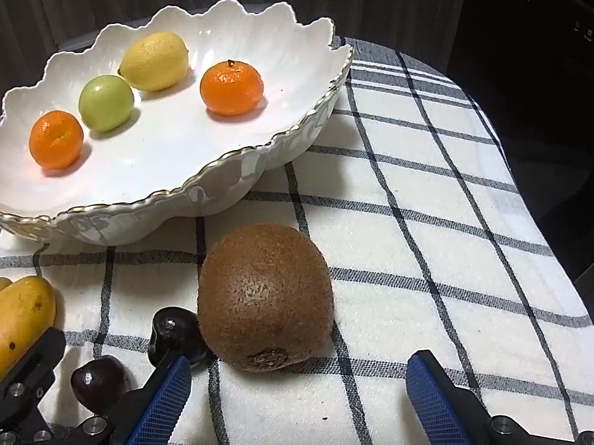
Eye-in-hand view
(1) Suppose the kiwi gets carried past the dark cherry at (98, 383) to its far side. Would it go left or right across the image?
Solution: left
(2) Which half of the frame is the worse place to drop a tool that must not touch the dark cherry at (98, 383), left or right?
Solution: left
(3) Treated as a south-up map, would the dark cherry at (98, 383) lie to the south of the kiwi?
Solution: no
